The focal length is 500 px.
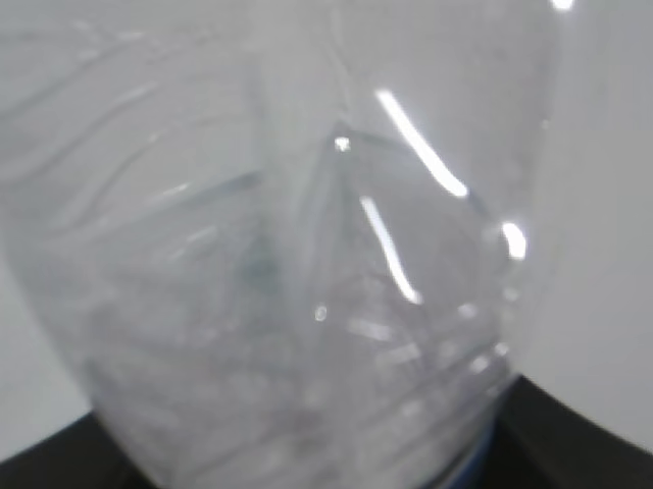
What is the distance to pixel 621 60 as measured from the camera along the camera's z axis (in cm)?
30.9

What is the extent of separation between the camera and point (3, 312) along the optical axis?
0.26 meters

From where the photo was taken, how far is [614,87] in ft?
1.00

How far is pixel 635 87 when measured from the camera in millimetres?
300

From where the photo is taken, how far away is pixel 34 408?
0.786 ft

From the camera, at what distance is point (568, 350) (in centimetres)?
23.8

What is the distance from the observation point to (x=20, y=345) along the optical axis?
0.826 ft
